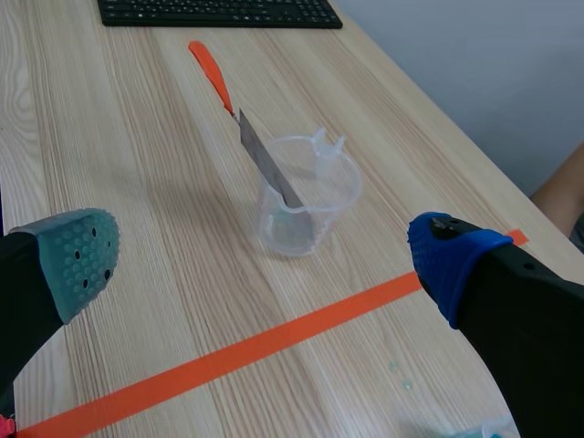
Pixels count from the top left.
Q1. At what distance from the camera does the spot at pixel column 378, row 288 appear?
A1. The depth is 36 centimetres.

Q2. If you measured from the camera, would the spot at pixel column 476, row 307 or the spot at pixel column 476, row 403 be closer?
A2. The spot at pixel column 476, row 307, it seems.

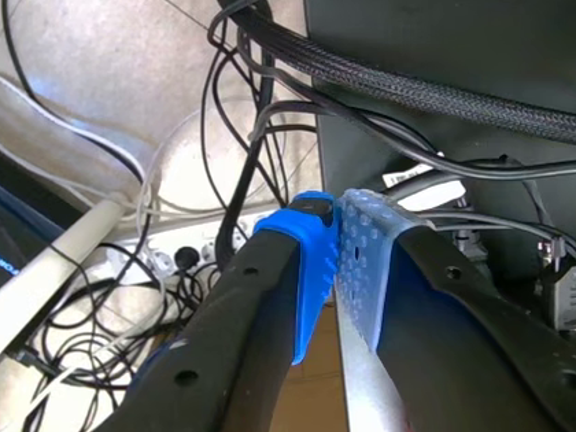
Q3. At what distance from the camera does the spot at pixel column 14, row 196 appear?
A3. The depth is 72 centimetres.

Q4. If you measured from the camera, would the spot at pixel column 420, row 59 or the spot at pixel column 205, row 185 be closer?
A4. The spot at pixel column 420, row 59, it seems.

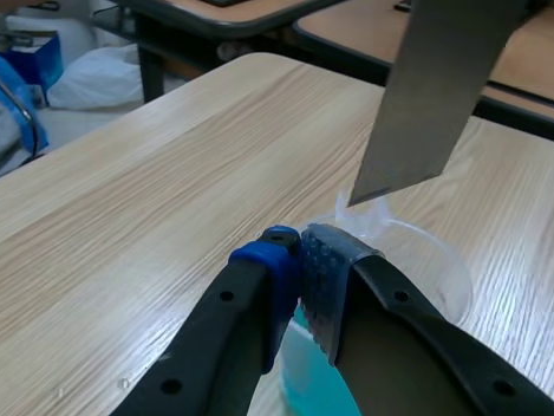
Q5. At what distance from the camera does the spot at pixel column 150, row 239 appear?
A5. The depth is 34 centimetres.

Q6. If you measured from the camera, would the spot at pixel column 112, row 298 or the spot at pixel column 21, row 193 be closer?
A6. The spot at pixel column 112, row 298, it seems.

